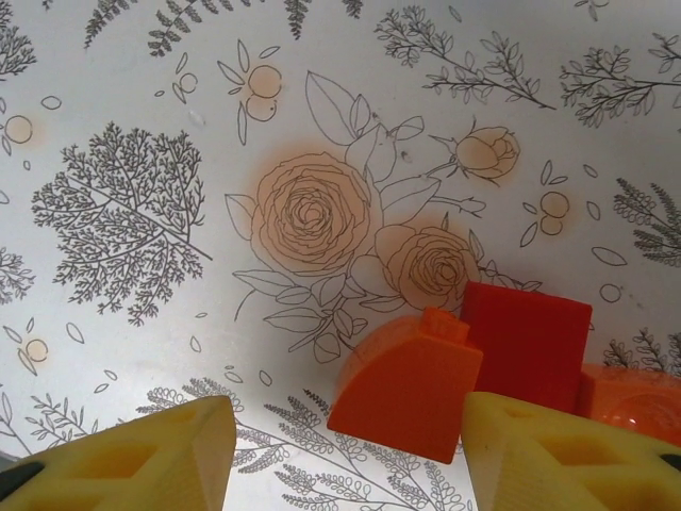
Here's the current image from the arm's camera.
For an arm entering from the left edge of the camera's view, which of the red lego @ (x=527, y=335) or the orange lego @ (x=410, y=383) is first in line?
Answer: The orange lego
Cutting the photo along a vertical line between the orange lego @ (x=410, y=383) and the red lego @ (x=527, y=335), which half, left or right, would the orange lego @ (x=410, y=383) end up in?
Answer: Left
